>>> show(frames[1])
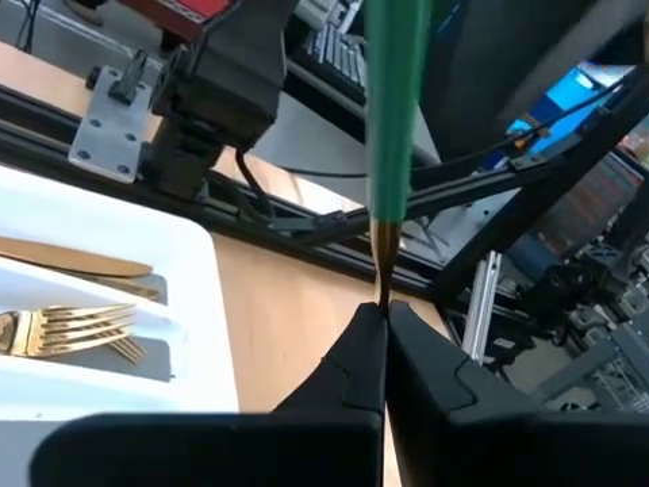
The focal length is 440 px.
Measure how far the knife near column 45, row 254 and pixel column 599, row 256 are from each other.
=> 70.0 cm
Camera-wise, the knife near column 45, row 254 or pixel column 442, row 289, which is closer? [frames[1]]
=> the knife near column 45, row 254
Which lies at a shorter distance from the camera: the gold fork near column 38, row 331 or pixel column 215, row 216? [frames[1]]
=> the gold fork near column 38, row 331
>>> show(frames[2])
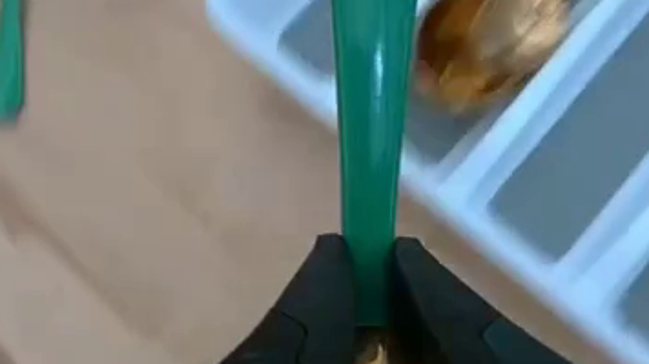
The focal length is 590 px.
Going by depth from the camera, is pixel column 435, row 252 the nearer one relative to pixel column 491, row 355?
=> no
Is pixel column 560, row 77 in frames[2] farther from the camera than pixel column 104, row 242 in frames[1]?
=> no
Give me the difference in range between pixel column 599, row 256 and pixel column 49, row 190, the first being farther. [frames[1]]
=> 36.0 cm
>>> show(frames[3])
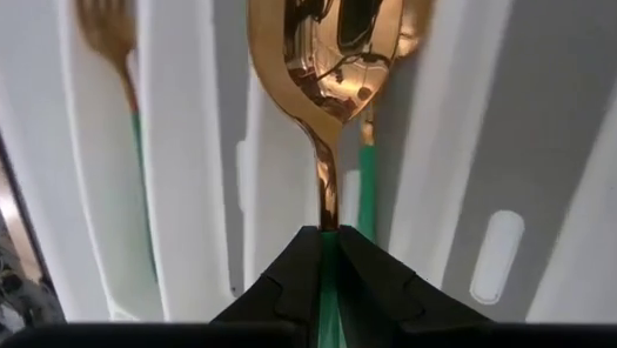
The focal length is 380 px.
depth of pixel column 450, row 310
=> 6.0 cm
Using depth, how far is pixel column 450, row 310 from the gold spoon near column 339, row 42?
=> 7.0 cm
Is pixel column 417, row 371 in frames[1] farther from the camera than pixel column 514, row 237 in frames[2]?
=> no
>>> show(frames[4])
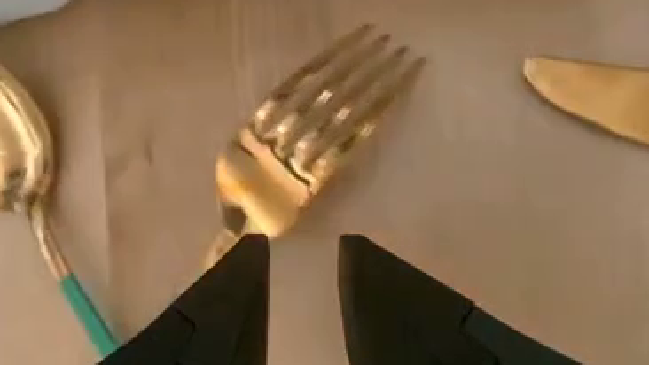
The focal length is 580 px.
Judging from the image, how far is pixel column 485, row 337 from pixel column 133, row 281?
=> 12.8 cm
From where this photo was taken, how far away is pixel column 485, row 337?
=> 6.8 cm
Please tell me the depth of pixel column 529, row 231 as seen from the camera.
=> 14.6 cm
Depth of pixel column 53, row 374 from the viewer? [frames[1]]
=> 22.9 cm
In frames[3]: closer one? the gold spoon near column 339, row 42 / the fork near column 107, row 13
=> the gold spoon
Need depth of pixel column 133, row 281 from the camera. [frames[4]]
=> 17.0 cm
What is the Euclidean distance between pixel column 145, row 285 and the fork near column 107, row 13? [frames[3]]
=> 17.2 cm
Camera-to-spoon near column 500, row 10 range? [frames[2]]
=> 22.6 cm
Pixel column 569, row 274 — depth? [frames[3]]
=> 13.4 cm
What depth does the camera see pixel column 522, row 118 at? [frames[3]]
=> 12.5 cm
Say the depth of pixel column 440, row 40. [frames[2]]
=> 22.4 cm
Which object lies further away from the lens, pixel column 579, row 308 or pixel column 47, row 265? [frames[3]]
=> pixel column 47, row 265
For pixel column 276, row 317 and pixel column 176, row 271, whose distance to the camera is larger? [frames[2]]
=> pixel column 176, row 271
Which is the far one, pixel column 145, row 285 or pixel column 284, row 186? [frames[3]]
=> pixel column 145, row 285
